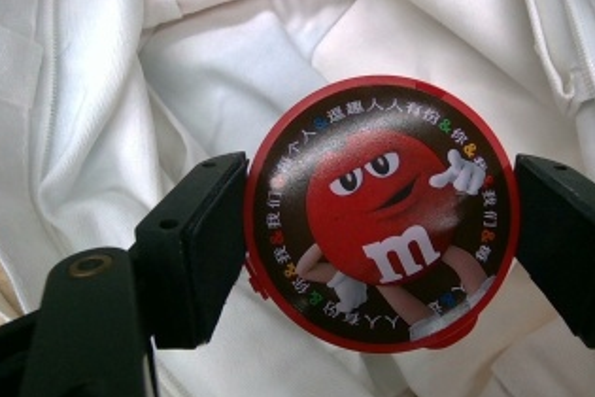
- Should the camera pan right to bring the white cloth bag @ (136, 61) to the centre of the shot?
- No
- Which of the image's two halves, right or left, should you print if you want the part of the white cloth bag @ (136, 61) out of the print?
- Right
